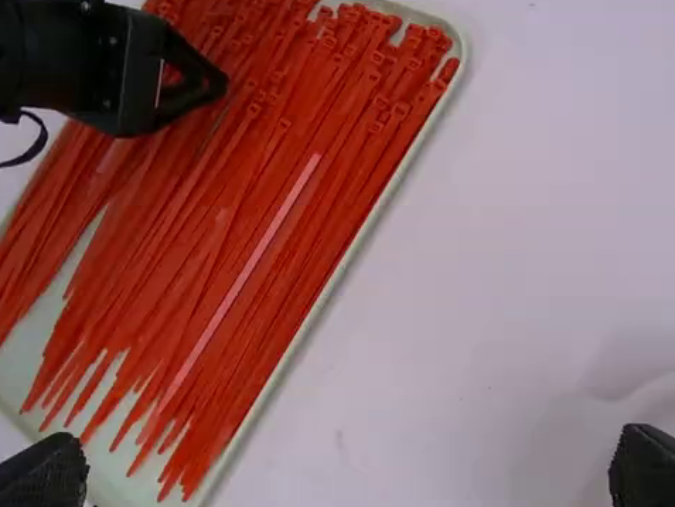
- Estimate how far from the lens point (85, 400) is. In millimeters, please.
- Estimated at 373 mm.
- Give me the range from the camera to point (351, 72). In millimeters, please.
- It's 365 mm away.
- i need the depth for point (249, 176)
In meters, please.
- That's 0.368 m.
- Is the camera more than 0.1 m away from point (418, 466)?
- Yes.
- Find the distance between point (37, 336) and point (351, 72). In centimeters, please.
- My estimate is 29.1 cm.
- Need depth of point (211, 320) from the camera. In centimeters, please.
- 35.2 cm or so.
